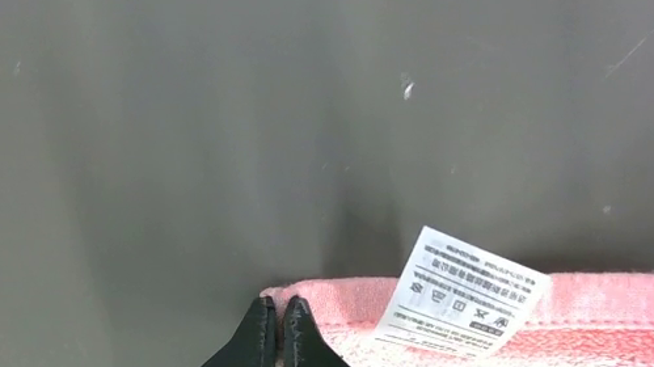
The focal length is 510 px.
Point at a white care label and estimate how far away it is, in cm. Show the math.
Location: (460, 300)
Opposite edges: (398, 282), (516, 330)
Size in pixels = √((516 − 398)² + (330 − 282)²) = 127 px
Real size ≈ 3.9 cm
Depth = focal length × real size / size in pixels = 510 × 3.9 / 127 = 15.7 cm
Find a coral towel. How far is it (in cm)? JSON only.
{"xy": [600, 350], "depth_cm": 15.5}
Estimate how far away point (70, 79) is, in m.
0.135
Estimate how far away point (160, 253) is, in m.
0.145
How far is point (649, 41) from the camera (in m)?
0.155
